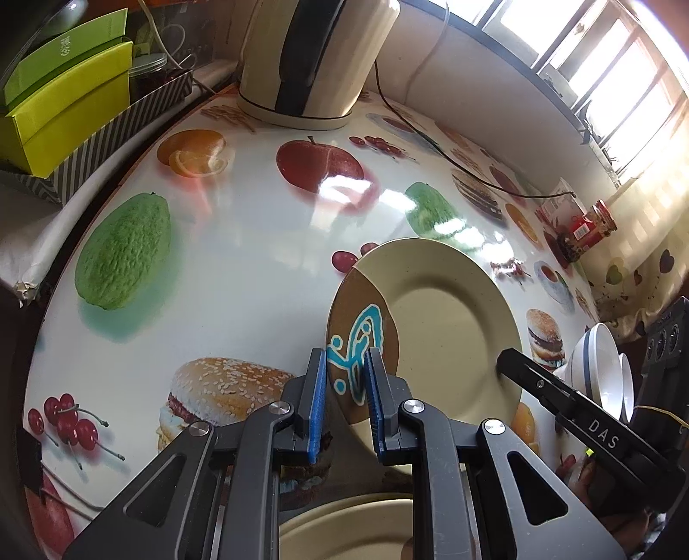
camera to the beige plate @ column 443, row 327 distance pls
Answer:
0.159 metres.
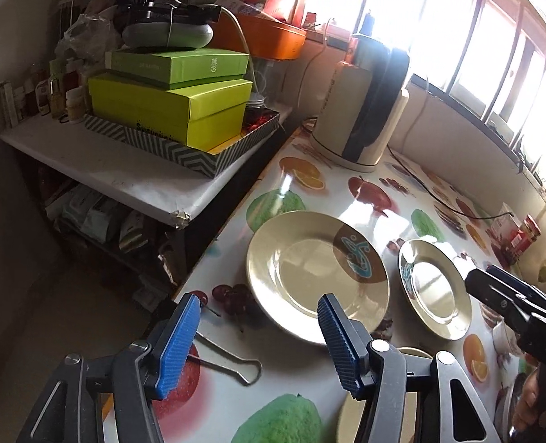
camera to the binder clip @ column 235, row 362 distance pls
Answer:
0.161 metres.
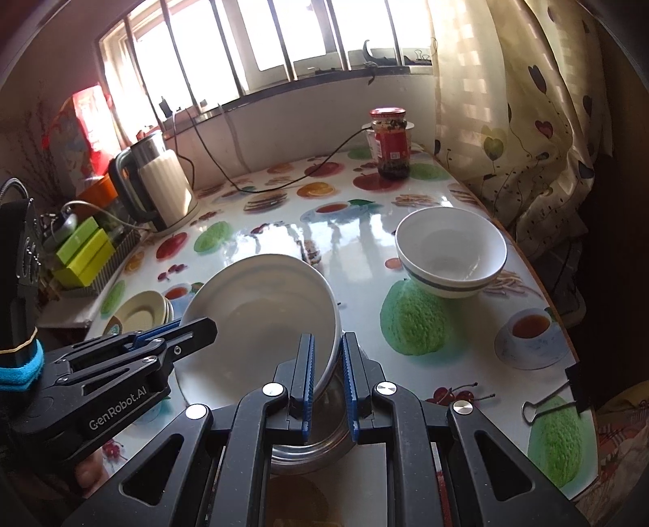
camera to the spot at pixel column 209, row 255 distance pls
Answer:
0.395 metres.
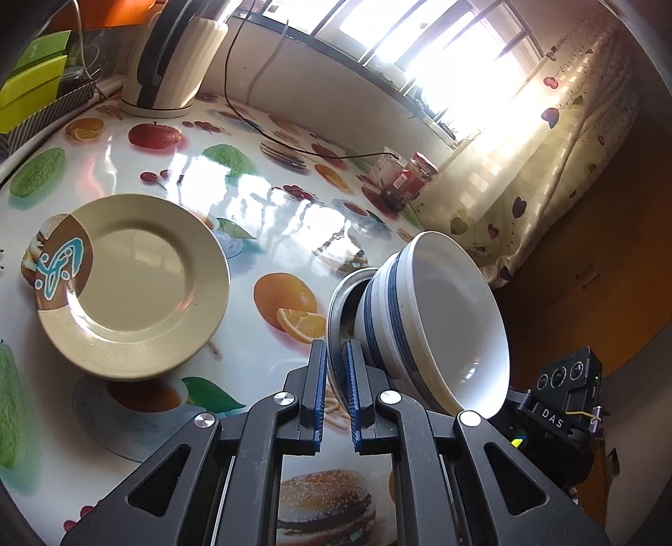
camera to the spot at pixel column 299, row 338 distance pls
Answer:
0.221 metres.
